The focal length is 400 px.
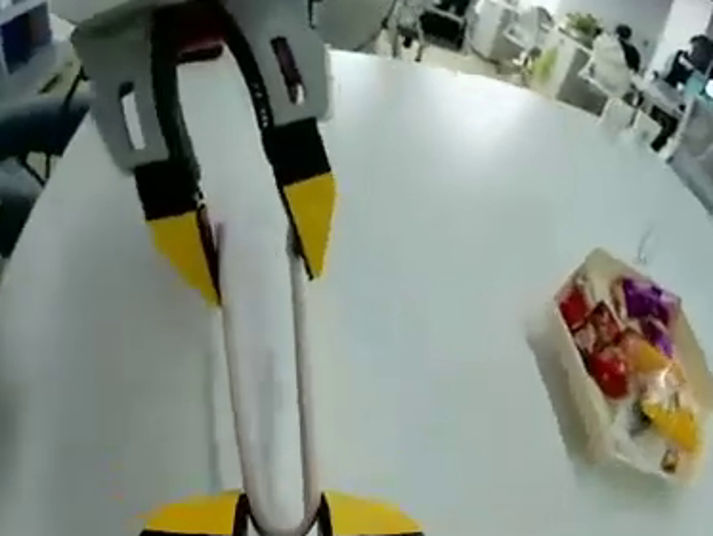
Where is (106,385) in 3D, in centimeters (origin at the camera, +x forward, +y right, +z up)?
(20.1, -14.9, -7.0)

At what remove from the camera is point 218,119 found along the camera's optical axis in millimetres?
454

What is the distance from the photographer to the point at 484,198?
0.487 meters

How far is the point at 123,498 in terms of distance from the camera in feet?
0.526

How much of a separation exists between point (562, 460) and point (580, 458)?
0.83 inches

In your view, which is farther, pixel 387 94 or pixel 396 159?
pixel 387 94

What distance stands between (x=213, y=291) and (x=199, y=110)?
15.48 inches

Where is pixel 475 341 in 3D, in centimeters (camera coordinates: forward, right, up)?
(31.2, 9.6, -5.7)

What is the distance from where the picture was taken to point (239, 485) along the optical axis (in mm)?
188

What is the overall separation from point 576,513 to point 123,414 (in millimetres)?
318

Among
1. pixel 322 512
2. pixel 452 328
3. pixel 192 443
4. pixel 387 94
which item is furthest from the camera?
pixel 387 94

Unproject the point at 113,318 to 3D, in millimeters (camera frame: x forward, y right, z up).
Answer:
(235, -162, -32)

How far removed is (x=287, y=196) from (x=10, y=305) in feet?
0.762

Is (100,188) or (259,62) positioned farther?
(100,188)

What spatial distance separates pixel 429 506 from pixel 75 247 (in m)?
0.319

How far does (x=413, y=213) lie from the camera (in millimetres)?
413

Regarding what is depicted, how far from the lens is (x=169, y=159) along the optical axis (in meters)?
0.142

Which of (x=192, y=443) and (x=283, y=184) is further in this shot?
(x=192, y=443)

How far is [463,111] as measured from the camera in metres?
0.722

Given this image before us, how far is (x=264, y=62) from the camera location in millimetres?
138

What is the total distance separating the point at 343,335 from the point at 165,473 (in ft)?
0.491

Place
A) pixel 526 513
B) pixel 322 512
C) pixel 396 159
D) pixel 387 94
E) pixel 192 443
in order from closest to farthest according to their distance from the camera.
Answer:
pixel 322 512, pixel 192 443, pixel 526 513, pixel 396 159, pixel 387 94

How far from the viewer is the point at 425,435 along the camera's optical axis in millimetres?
242
